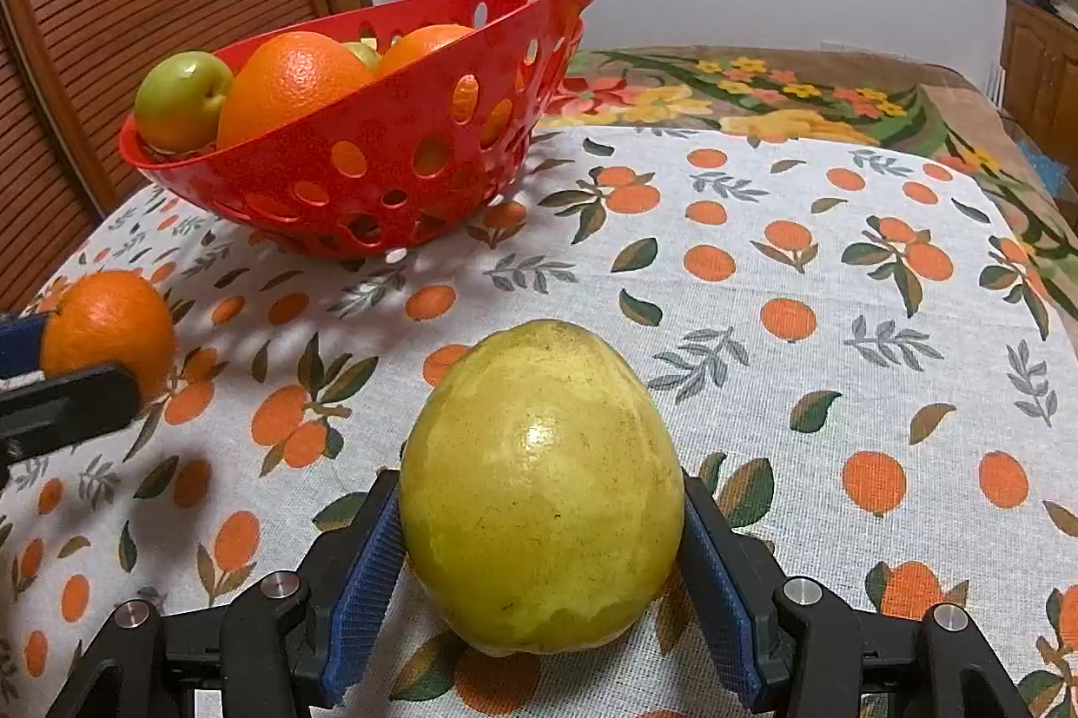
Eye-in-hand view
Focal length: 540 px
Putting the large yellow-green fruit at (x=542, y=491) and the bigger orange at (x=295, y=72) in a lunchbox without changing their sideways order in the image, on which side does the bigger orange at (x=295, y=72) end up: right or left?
Left
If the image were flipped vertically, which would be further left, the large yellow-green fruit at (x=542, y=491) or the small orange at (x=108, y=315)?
The small orange
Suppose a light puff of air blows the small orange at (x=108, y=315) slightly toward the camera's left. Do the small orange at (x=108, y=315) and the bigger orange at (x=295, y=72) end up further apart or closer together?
Further apart
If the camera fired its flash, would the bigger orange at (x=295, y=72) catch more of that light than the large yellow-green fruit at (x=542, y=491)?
No
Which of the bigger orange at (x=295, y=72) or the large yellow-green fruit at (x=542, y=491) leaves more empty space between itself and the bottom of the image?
The bigger orange
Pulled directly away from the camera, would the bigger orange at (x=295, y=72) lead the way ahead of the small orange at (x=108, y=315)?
Yes
